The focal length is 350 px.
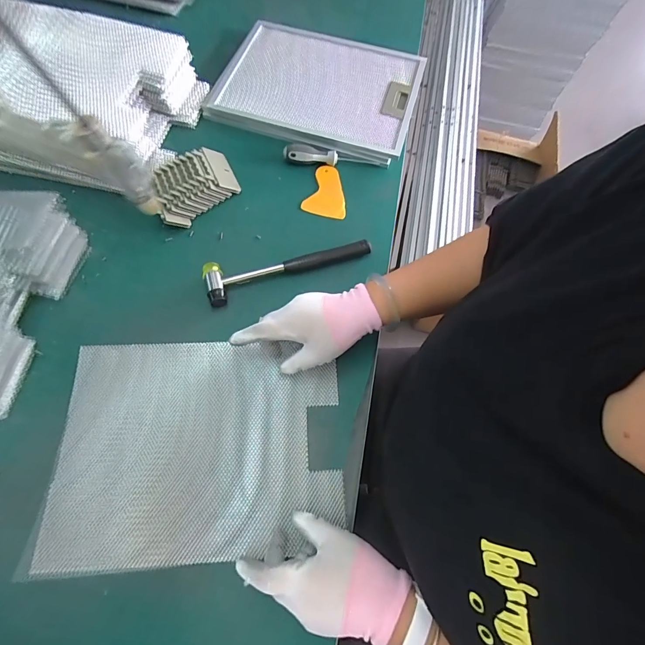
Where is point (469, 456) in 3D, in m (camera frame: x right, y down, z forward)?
(0.108, 0.098, 0.256)

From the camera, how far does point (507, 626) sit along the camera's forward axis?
0.206 meters

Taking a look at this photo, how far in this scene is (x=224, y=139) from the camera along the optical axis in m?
0.601

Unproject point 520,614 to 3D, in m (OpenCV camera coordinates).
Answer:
(0.114, 0.168, 0.201)

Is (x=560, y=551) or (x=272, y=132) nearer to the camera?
(x=560, y=551)

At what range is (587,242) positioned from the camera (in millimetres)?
239

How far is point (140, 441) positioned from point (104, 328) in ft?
0.562

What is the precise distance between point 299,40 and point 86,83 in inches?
15.52

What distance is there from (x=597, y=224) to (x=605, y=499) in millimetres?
170

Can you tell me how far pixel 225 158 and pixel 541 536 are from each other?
0.617m

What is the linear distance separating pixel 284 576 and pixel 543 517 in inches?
9.08

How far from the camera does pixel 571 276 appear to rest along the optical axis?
23.8cm

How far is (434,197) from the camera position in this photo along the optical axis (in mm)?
948

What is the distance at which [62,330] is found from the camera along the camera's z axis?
1.540 feet

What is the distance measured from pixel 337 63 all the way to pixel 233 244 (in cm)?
47.6

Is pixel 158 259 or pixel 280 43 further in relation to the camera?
pixel 280 43

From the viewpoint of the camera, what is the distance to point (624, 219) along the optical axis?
221 millimetres

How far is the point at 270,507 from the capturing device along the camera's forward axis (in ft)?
1.306

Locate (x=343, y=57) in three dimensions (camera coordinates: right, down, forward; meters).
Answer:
(0.042, -0.525, 0.692)

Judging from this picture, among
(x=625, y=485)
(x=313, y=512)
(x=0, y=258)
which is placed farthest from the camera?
(x=0, y=258)

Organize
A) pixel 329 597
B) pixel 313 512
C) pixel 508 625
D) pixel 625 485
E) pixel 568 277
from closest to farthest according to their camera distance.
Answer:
pixel 625 485
pixel 508 625
pixel 568 277
pixel 329 597
pixel 313 512

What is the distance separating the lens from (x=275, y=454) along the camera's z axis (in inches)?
16.97

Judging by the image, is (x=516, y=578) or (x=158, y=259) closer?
(x=516, y=578)
